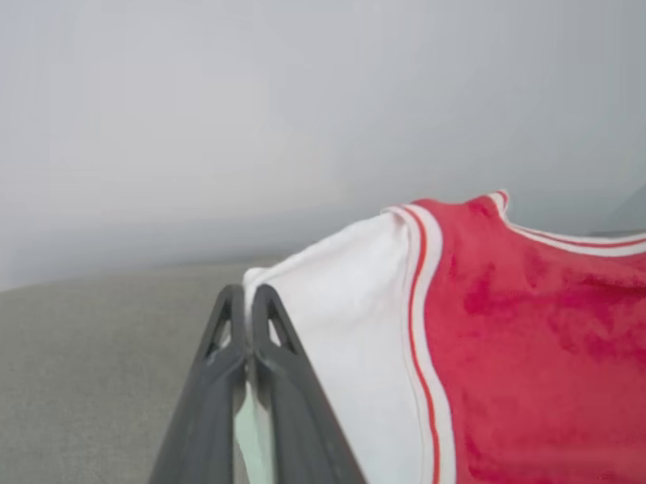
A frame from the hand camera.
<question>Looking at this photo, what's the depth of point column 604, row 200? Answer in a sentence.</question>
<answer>Point column 604, row 200 appears at a camera distance of 632 mm.</answer>
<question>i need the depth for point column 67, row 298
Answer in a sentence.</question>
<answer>The distance from the camera to point column 67, row 298 is 369 mm.</answer>
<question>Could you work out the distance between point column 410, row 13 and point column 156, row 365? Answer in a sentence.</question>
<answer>distance from point column 410, row 13 to point column 156, row 365 is roughly 389 mm</answer>
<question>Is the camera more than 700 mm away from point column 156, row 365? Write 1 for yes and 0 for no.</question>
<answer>0</answer>
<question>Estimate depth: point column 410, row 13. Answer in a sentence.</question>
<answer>Point column 410, row 13 appears at a camera distance of 348 mm.</answer>
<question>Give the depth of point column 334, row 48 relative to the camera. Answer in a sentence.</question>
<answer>The photo places point column 334, row 48 at a depth of 360 mm.</answer>
